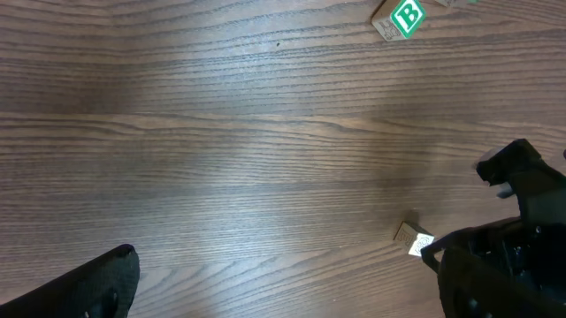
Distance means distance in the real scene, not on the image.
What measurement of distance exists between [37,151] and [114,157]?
0.182 ft

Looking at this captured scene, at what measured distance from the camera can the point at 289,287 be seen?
353mm

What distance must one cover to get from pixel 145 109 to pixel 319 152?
0.173 meters

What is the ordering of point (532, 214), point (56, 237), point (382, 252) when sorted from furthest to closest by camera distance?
point (382, 252) > point (56, 237) > point (532, 214)

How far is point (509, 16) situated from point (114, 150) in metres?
0.450

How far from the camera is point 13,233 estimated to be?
9.57 inches

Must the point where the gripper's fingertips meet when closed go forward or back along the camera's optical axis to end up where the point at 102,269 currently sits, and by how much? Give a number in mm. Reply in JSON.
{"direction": "back", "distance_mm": 20}

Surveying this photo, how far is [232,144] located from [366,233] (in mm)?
208

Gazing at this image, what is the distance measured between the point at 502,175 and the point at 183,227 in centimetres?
29.5

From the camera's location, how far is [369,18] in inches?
11.11

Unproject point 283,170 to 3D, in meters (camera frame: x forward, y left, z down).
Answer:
(0.303, 0.001, 0.012)

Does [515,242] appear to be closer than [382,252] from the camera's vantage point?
Yes

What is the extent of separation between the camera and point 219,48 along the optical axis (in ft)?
0.818

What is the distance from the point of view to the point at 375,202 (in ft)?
1.161

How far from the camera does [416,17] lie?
0.263 meters

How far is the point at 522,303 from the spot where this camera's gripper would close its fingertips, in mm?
62

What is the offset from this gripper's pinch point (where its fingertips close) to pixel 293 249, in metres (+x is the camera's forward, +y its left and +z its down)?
(0.242, -0.012, 0.072)

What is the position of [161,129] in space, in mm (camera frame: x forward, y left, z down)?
(255, 109, -27)

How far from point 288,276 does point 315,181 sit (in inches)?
4.91

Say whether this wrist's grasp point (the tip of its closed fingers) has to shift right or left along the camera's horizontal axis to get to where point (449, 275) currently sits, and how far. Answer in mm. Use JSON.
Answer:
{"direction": "right", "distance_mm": 51}

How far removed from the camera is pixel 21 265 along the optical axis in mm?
253

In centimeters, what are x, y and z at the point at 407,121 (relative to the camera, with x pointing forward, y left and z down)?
(33.2, -14.3, -4.5)

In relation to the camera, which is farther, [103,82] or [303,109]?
[303,109]

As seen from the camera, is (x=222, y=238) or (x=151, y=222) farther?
(x=222, y=238)

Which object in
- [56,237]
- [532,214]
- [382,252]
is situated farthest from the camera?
[382,252]

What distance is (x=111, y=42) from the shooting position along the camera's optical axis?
0.736ft

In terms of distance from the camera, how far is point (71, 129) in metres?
0.233
